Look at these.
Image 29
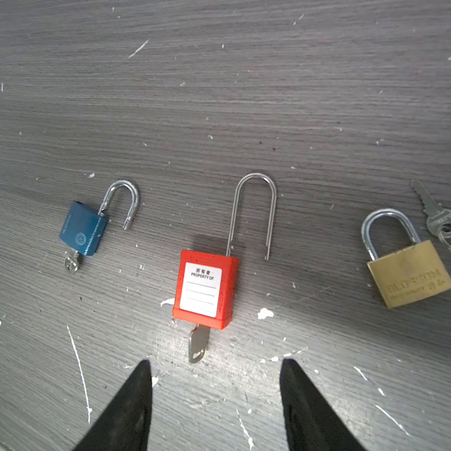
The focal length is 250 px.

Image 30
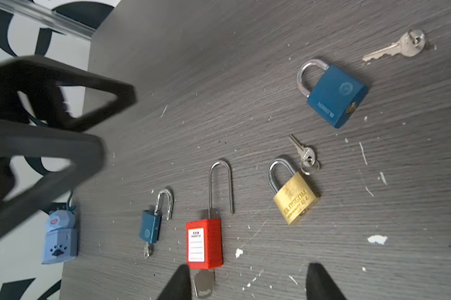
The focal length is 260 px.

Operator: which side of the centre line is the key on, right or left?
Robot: right
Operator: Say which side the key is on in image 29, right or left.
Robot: right
